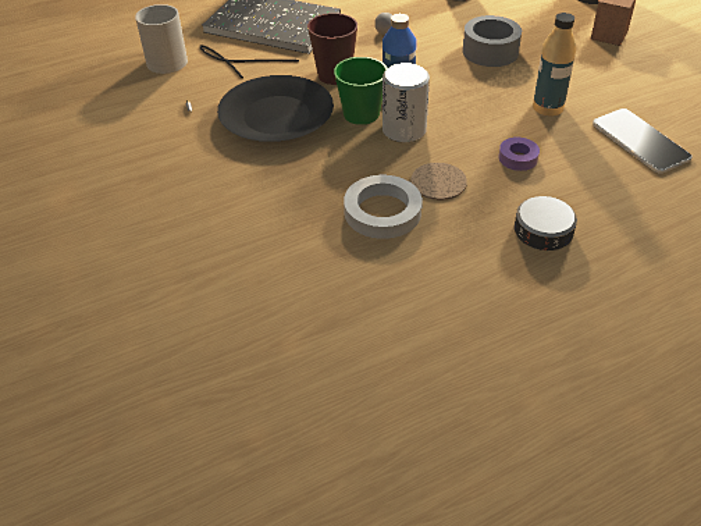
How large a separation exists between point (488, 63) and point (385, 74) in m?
0.299

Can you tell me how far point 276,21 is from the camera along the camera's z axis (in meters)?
1.508

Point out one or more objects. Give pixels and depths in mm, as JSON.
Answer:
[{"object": "phone", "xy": [641, 141], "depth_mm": 1229}, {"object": "can", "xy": [405, 102], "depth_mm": 1190}, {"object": "coaster", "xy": [438, 181], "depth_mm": 1175}]

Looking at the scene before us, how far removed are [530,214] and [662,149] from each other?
0.308 m

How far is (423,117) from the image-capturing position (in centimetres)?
122.7

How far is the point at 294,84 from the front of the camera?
135.4 centimetres

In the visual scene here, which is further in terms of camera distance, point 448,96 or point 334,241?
point 448,96

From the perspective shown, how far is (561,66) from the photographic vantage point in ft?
4.022

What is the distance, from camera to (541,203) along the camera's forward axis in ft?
3.572

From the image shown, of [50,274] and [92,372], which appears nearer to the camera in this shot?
[92,372]

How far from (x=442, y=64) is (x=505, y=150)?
0.299 m

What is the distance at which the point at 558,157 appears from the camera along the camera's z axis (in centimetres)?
121.7

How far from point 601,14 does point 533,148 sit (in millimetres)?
411

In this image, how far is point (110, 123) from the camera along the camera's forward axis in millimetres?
1306

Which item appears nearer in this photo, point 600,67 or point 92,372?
point 92,372

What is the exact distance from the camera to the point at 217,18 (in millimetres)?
1520

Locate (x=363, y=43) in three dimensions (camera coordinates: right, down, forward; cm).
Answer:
(2.6, -42.8, 147.5)

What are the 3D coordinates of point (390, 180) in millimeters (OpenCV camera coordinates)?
(60, -125, 1149)
